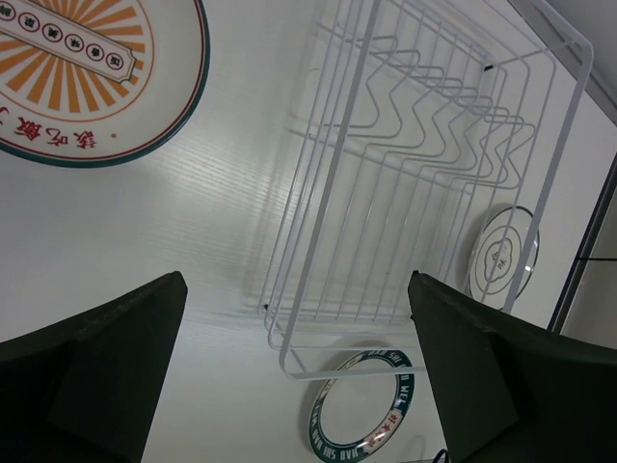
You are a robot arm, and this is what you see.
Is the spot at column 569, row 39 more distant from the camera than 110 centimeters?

No.

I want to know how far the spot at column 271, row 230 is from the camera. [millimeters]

Roughly 403 millimeters.

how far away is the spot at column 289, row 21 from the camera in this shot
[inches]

Roughly 14 inches.

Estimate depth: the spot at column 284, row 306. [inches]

Roughly 17 inches.

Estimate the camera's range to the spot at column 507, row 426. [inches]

Roughly 3 inches.

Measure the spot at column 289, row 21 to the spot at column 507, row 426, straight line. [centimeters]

Roughly 38 centimeters.

